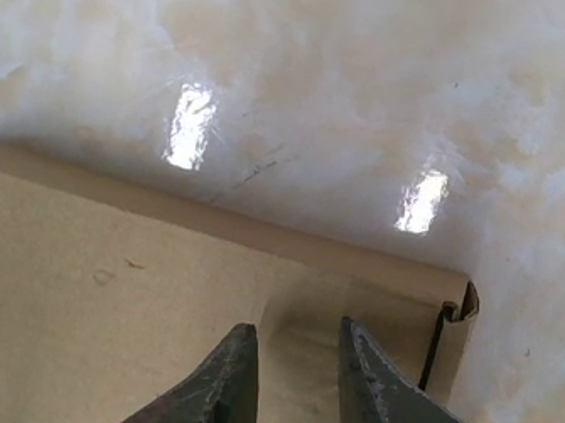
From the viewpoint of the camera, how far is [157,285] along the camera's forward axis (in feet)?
0.546

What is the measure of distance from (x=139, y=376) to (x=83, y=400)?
1.9cm

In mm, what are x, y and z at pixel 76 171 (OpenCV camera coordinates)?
(-65, -13, 215)

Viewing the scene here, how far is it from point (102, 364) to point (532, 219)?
0.402 feet

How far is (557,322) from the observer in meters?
0.180

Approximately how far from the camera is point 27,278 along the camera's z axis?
17.8 cm

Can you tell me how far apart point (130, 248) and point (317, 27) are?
0.283ft

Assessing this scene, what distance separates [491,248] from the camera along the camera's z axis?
0.185 meters

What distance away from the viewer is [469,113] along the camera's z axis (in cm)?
18.5

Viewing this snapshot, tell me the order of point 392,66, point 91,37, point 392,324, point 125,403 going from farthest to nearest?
point 91,37 → point 392,66 → point 125,403 → point 392,324

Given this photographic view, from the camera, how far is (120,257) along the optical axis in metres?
0.169

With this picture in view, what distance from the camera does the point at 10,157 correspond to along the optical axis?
20.9 centimetres

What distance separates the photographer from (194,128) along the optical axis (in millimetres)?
215

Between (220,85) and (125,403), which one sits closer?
(125,403)

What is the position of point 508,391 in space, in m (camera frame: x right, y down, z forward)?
(0.065, 0.052, 0.185)

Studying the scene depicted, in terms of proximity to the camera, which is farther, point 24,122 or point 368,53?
point 24,122

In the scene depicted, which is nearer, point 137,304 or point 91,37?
point 137,304

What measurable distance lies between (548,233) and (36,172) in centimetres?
14.4

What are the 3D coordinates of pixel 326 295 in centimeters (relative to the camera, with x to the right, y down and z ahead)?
(1.0, 2.0, 15.5)

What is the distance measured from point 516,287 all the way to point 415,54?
0.072 meters

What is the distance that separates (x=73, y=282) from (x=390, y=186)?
3.63 inches

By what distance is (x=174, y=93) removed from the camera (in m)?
0.217

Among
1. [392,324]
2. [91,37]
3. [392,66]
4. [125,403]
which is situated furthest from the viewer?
[91,37]
